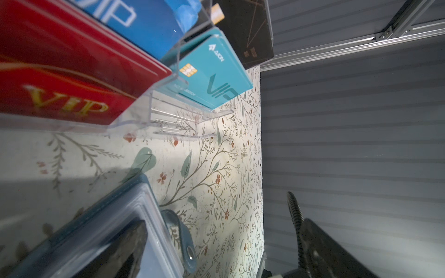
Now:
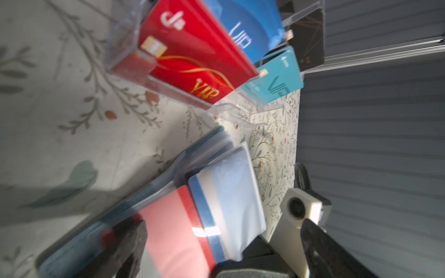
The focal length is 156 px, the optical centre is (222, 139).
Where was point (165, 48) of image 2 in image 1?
out of view
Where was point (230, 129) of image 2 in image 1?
[164, 149]
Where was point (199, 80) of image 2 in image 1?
[31, 87]
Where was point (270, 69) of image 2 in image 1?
[198, 64]
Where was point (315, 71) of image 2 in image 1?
[270, 68]
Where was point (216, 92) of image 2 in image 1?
[100, 105]
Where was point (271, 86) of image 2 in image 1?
[211, 88]
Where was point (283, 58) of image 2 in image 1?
[212, 48]
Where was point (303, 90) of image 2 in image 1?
[263, 88]
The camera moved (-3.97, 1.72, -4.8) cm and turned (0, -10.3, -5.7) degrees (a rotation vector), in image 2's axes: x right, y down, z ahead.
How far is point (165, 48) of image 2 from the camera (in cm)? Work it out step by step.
Same point in image 1: out of view, so can't triangulate
Estimated depth ≈ 8.6 cm
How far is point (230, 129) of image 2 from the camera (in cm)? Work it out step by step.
Same point in image 1: (164, 149)
Lens distortion: small
With the camera's turn undone = (164, 149) rotated by (0, 10.3, 5.7) degrees = (194, 144)
Parallax in x = 194 − 230 = -36 px
Pixels from centre = 194 − 222 = -28 px
Depth = (focal length × move right − pixels from centre × move ahead) ÷ parallax = (156 × (-3.97) − (-28) × (-4.8)) ÷ (-36) = (-619.32 − 134.4) ÷ (-36) = -753.72 ÷ (-36) = 20.9 cm
